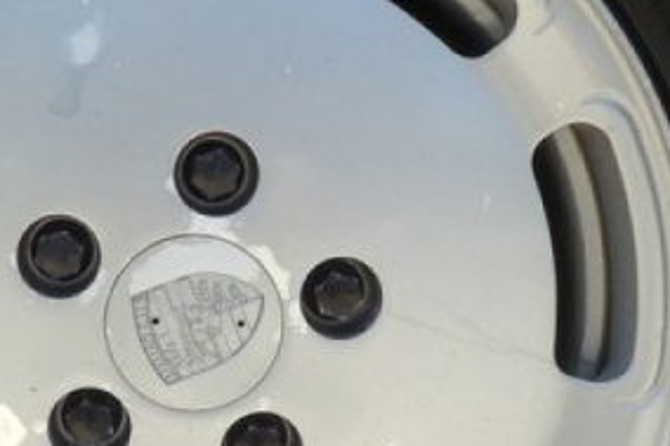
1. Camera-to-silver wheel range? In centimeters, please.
108.7 centimetres
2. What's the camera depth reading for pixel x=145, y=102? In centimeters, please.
108.2 centimetres
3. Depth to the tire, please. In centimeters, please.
109.2 centimetres
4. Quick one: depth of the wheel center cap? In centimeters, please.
108.8 centimetres
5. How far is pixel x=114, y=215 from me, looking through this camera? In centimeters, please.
108.7 centimetres
